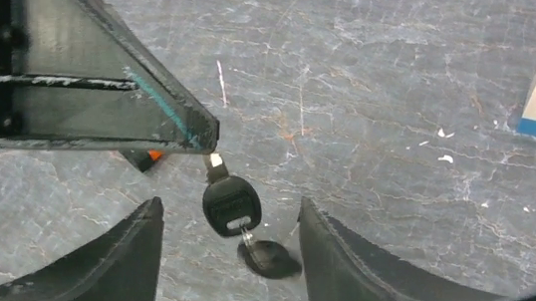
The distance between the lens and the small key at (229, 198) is 16.4 cm.
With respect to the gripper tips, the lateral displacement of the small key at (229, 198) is 0.1 cm to the left.
